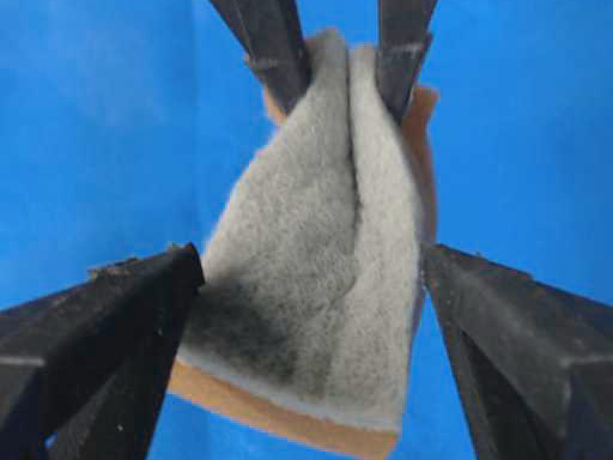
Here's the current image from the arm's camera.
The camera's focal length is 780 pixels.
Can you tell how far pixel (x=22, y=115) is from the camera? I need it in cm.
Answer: 40.9 cm
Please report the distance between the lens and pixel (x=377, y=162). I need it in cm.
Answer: 19.6 cm
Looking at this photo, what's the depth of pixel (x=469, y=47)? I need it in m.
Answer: 0.388 m
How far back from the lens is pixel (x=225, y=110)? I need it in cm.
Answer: 39.2 cm
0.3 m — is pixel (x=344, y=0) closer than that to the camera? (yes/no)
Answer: no
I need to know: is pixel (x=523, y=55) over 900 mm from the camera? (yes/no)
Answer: no
